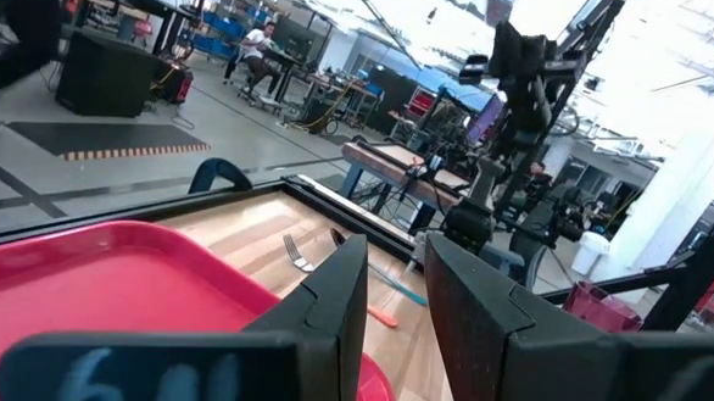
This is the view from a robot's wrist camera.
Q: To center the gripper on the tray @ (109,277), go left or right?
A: Left
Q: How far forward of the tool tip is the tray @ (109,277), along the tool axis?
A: 230 mm
